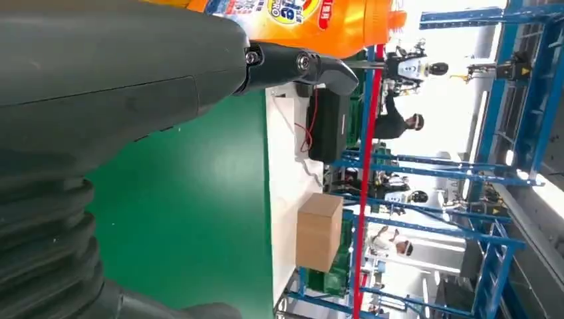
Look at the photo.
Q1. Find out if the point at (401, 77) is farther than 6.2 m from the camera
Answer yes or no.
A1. No

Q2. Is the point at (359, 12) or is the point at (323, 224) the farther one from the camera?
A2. point at (323, 224)

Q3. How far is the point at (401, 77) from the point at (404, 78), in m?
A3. 0.05

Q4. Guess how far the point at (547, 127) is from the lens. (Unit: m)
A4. 1.86

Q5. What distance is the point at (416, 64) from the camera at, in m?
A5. 3.43

